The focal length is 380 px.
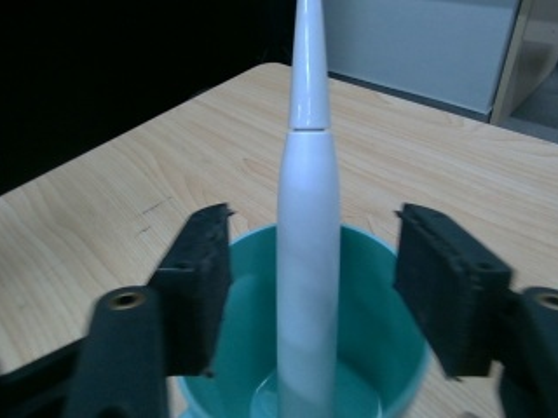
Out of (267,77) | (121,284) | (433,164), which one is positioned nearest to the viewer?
(121,284)

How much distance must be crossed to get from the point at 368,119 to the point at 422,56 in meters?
1.11

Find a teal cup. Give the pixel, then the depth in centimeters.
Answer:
(384, 347), 18.2 centimeters

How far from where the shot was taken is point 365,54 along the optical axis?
1470mm

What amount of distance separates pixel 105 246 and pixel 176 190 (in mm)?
78

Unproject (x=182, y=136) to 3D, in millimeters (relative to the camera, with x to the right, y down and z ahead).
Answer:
(-106, -80, 417)

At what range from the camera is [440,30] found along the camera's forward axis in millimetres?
1241

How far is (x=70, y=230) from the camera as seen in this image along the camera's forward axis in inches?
12.86

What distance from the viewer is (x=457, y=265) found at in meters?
0.07

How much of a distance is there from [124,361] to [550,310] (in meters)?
0.07

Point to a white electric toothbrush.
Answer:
[309, 253]

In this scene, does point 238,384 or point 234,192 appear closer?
point 238,384

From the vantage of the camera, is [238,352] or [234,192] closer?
[238,352]

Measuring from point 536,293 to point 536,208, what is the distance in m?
0.25

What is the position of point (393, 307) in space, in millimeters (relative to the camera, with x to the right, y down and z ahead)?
(51, 44, 169)

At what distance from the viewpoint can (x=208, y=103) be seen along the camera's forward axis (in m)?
0.47

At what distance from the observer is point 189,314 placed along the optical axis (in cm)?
7.4

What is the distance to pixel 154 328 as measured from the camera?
6.1 centimetres

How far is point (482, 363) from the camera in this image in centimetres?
7.4
